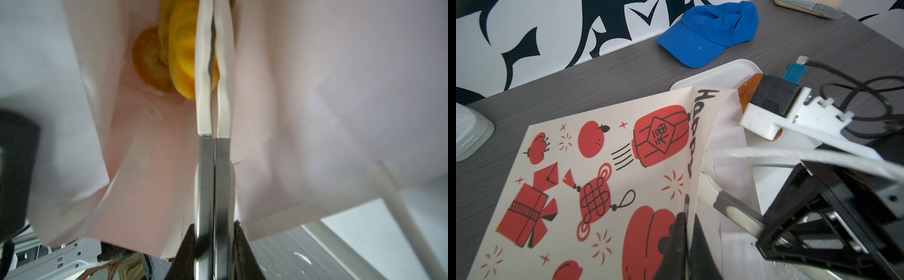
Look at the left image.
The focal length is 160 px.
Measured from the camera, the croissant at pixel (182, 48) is 5.1 in away.
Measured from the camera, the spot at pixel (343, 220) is 5.0 in away.
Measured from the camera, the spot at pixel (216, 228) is 2.9 in away.
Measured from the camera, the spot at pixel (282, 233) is 6.8 in away.
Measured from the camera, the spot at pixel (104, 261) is 12.0 in away.
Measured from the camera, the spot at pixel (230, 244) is 2.9 in away.
